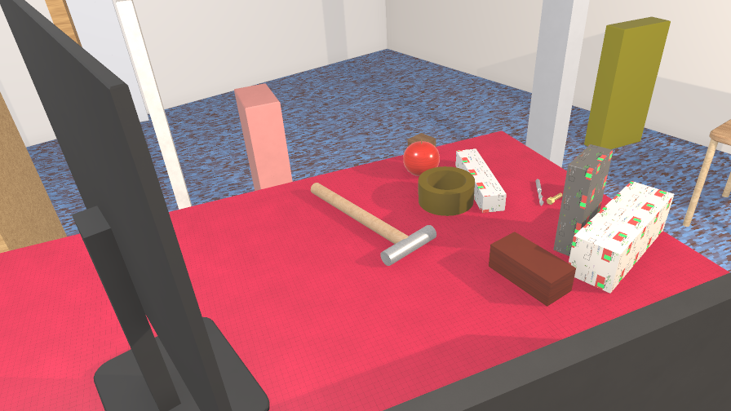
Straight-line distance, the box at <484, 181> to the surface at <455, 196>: 0.086 meters.
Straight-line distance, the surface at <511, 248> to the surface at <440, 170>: 0.271 meters.
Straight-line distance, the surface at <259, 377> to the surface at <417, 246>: 0.343 meters.
